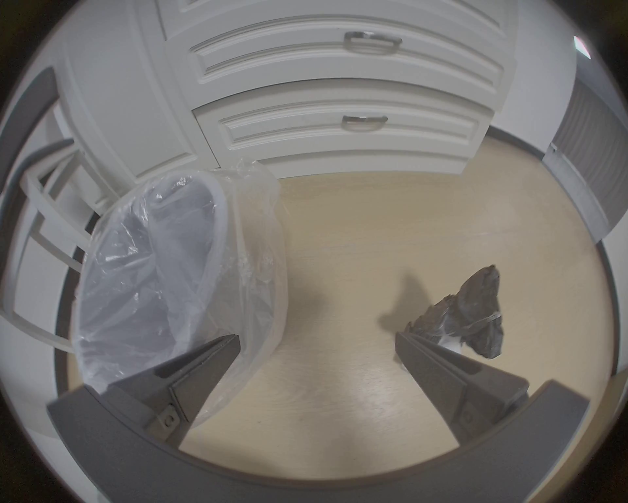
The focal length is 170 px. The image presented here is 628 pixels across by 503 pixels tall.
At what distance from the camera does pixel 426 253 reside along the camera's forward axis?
33.4 cm

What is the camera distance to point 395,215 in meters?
0.391

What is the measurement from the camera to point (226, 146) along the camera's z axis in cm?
37.1

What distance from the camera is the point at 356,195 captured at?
1.425 ft

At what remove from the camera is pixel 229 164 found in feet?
1.374

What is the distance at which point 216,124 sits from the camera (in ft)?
1.028

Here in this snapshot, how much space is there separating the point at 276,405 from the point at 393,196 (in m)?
0.532

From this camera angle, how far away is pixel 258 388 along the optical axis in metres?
0.237

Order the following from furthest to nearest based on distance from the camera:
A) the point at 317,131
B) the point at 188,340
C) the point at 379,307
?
the point at 317,131 → the point at 379,307 → the point at 188,340

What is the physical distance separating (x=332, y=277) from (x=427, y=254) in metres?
0.217

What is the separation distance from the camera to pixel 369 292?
12.13 inches

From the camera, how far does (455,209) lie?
0.389m

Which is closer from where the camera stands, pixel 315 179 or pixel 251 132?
pixel 251 132

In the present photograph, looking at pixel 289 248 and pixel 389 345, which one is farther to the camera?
pixel 289 248

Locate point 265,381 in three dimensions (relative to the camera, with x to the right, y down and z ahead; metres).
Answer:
(-0.085, 0.223, 0.243)

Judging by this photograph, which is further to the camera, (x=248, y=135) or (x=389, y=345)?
(x=248, y=135)

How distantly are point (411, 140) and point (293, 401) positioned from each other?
2.108ft

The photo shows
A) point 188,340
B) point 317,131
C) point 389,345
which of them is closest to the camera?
point 188,340

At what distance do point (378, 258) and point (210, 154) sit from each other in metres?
0.504

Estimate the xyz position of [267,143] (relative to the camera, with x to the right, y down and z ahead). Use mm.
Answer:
(-120, -276, 379)

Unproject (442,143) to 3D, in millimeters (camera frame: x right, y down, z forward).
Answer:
(369, -312, 365)

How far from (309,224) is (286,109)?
27.6 cm

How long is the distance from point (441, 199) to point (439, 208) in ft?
0.140
